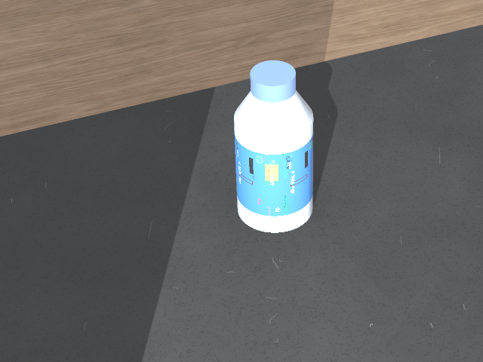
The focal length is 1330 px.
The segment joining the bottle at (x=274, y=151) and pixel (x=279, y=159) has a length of 0.8 cm.
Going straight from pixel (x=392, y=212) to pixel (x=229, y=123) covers 15.9 cm.
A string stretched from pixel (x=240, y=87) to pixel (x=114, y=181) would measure 14.9 cm.
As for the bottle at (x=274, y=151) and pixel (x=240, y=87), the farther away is pixel (x=240, y=87).
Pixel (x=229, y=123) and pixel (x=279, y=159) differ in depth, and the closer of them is pixel (x=279, y=159).
